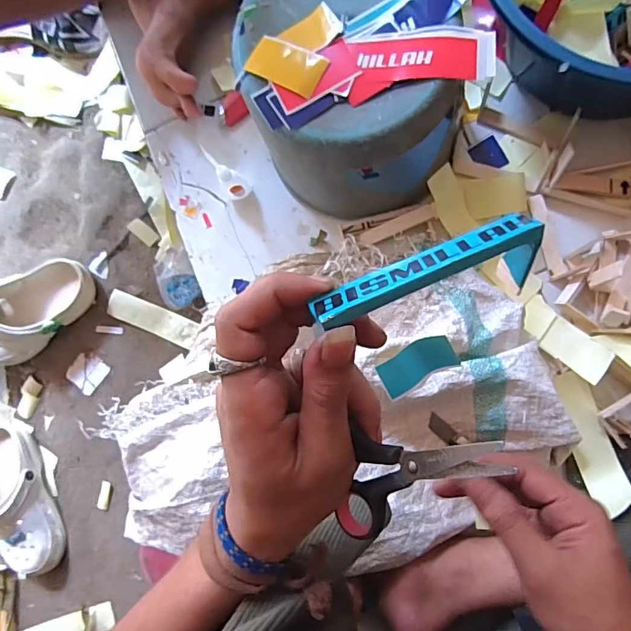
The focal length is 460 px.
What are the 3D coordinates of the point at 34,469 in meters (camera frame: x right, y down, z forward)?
(-0.447, 0.254, 0.791)

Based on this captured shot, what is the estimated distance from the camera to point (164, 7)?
0.628 metres

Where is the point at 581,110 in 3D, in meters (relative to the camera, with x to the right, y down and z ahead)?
(0.313, -0.238, 0.520)

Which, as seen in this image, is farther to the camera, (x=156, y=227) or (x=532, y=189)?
(x=156, y=227)

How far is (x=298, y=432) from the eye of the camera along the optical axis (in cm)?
21.0

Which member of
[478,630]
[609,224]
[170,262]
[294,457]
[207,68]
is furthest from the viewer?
[170,262]

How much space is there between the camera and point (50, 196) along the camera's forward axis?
82.6cm

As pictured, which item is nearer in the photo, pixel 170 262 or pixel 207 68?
pixel 207 68

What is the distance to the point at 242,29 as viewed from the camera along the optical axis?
49.5 cm

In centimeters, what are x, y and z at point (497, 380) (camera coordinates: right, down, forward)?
(19.0, 6.8, 45.1)

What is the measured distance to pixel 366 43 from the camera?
451 mm

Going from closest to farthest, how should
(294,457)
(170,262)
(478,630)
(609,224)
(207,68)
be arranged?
1. (294,457)
2. (478,630)
3. (609,224)
4. (207,68)
5. (170,262)

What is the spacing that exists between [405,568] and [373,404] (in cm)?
32.6

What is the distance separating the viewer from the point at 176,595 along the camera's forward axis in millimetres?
249

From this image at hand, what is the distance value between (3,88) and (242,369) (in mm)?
910

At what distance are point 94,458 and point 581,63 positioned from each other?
2.763 feet

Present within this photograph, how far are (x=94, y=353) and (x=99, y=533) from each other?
11.50 inches

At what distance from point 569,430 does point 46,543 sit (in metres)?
0.786

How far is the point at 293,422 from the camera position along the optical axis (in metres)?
0.208

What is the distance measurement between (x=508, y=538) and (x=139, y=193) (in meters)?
0.749

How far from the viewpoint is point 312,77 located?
463 mm

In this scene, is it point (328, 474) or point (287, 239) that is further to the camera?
point (287, 239)

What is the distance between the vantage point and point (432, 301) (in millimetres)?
487
